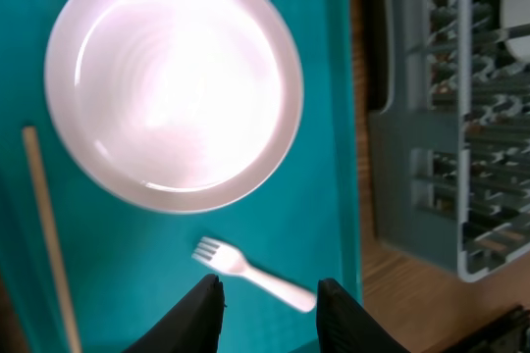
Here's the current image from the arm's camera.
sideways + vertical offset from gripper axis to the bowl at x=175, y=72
Left by 7.4cm / up by 3.7cm.
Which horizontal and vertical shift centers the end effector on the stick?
Left by 16.6cm / up by 0.4cm.
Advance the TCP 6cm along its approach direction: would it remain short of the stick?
Yes.
